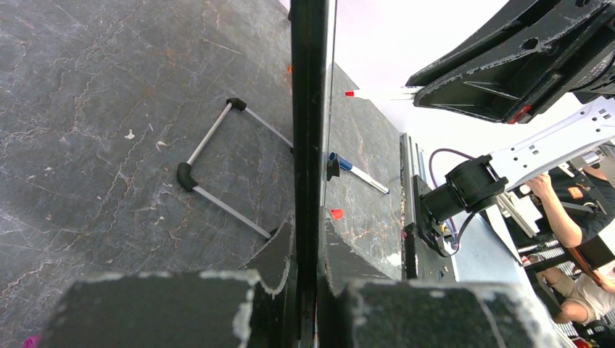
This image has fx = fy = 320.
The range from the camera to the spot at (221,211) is 0.28 m.
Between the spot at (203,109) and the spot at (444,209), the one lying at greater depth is the spot at (444,209).
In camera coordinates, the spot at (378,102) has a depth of 0.83 m.
